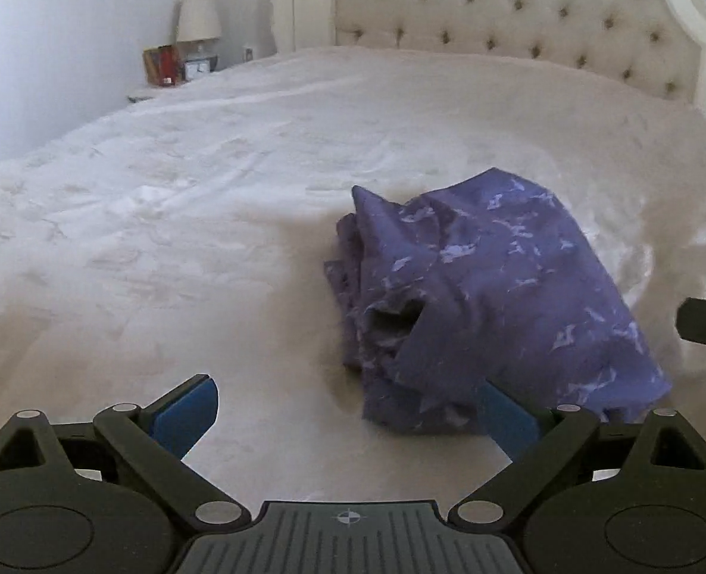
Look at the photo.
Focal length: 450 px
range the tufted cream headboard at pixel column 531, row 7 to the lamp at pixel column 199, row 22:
46.3in
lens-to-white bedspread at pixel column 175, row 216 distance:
18.8in
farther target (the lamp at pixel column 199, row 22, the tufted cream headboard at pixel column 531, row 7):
the lamp
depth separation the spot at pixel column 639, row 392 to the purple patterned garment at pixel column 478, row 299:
2.2in
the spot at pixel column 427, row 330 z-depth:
8.8in
